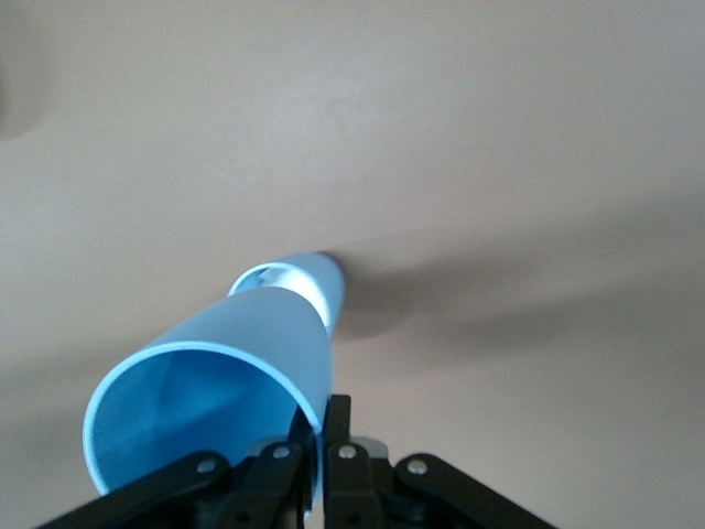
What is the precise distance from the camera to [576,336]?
1.239 ft

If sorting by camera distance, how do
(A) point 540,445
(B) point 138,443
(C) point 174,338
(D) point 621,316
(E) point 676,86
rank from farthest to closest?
(A) point 540,445, (D) point 621,316, (E) point 676,86, (B) point 138,443, (C) point 174,338

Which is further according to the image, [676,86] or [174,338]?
[676,86]

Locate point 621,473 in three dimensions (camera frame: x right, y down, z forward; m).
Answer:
(0.251, 0.195, 0.398)

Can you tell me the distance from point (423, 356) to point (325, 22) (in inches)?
12.15

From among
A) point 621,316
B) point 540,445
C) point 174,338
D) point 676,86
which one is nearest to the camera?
point 174,338

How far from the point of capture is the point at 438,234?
1.242 feet

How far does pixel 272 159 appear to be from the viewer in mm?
389

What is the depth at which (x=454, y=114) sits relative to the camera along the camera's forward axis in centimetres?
35.5

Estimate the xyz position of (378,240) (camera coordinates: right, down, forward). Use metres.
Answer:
(0.021, -0.023, 0.389)

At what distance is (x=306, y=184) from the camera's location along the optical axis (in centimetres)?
38.9

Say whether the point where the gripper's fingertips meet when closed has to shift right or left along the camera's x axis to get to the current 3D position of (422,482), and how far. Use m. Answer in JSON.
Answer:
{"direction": "right", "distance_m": 0.027}

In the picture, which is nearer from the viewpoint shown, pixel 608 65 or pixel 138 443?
pixel 138 443

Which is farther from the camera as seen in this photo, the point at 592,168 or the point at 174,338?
the point at 592,168

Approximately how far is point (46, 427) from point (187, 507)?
53.7cm

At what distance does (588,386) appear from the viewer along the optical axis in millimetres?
386

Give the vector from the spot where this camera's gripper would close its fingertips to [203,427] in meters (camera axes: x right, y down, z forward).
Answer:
(-0.052, 0.007, 0.011)

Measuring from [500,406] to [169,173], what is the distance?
15.26 inches

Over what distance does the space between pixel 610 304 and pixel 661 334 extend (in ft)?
0.165

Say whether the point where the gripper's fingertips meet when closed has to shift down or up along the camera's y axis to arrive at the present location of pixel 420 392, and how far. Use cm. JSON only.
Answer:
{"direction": "down", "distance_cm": 6.4}

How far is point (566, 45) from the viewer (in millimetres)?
331

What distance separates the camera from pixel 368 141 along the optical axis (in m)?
0.372

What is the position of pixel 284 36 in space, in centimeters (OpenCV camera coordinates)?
(-6.1, -19.7, 36.4)

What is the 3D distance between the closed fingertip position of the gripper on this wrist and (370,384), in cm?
26.5

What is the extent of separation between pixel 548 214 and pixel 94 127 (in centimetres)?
43.1

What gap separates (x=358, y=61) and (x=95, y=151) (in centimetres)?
27.3

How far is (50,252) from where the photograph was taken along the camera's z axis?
45.1 centimetres
